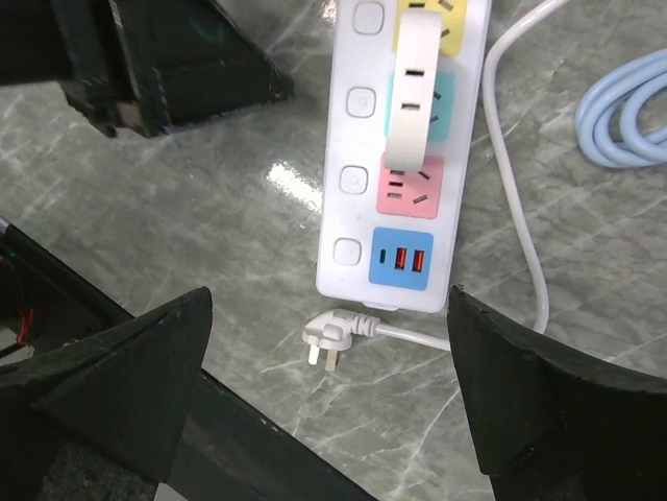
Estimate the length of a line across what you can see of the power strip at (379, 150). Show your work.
True span: about 7.7 cm
Edge pixels: (327, 146), (468, 157)
Apparent span = sqrt((468 - 327)^2 + (157 - 146)^2) = 141 px
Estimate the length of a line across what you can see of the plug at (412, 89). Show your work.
True span: about 1.6 cm
Edge pixels: (393, 87), (433, 92)
Apparent span = sqrt((433 - 393)^2 + (92 - 87)^2) = 40 px
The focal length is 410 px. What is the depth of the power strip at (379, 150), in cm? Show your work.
Depth = focal length * true span / apparent span = 410 * 7.7 / 141 = 22.4 cm
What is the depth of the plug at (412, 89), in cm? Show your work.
Depth = focal length * true span / apparent span = 410 * 1.6 / 40 = 16.4 cm
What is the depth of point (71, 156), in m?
0.309
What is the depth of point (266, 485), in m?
0.335
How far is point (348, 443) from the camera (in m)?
0.310
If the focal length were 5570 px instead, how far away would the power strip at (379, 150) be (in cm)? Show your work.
Depth = focal length * true span / apparent span = 5570 * 7.7 / 141 = 304.2 cm
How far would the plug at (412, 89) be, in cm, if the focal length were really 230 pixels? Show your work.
Depth = focal length * true span / apparent span = 230 * 1.6 / 40 = 9.2 cm
